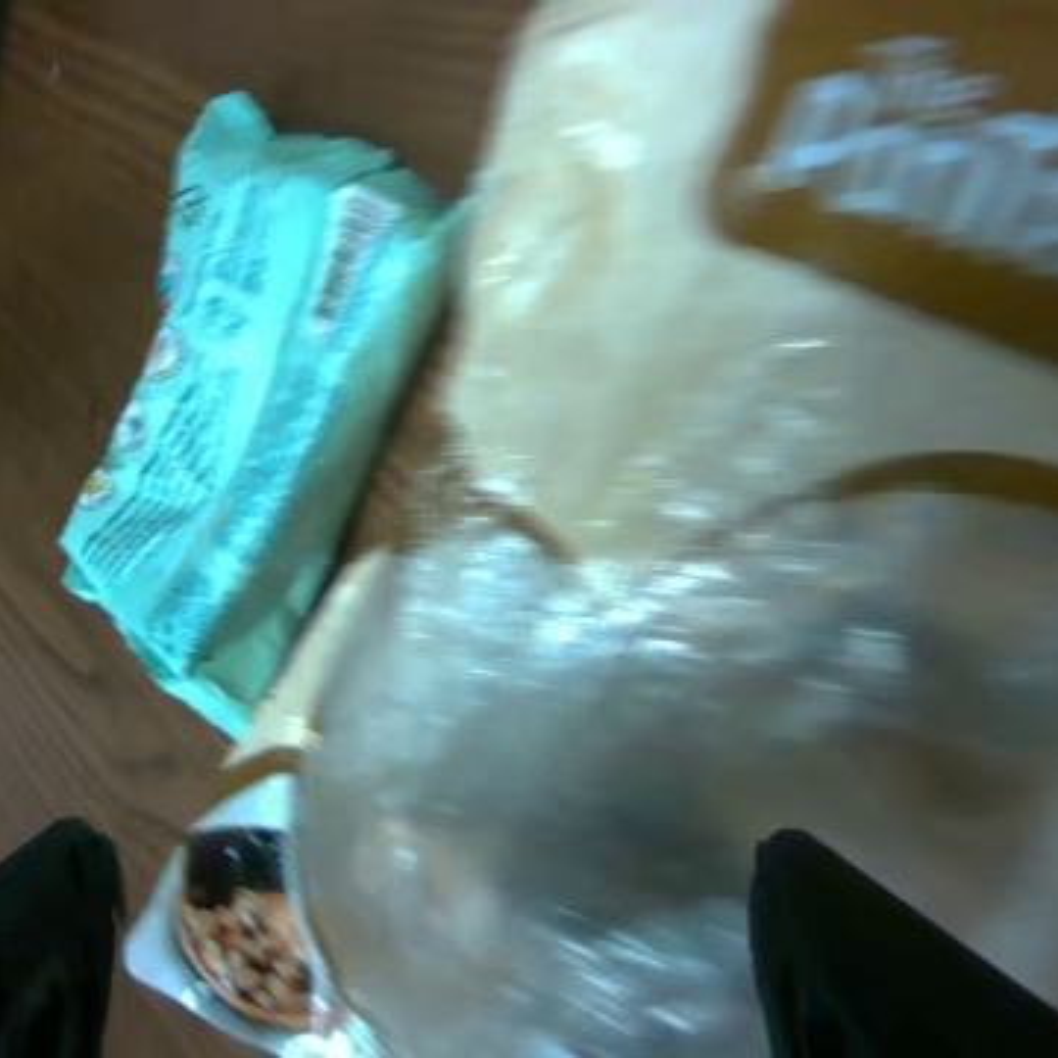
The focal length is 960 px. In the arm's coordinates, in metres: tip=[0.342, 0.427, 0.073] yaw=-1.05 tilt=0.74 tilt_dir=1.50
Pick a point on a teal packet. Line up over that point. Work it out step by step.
Teal packet: at (310, 230)
Spot straight below the gripper: (630, 782)
Gap right in the image ≈ -0.084 m
Gap up in the image ≈ 0.089 m
Image right, in the arm's axes = (cos(yaw), sin(yaw)) = (cos(-1.05), sin(-1.05)) = (0.498, -0.867)
Image up, in the arm's axes = (-sin(yaw), cos(yaw)) = (0.867, 0.498)
Move = gap right × image right + gap up × image up = -0.084 × (0.498, -0.867) + 0.089 × (0.867, 0.498) = (0.035, 0.117) m
New position = tip + move = (0.342, 0.427) + (0.035, 0.117) = (0.377, 0.544) m
Distance to move = √(0.035² + 0.117²) = 0.122 m
Lined up already (within 0.02 m)? 0.122 ≥ 0.02, so no
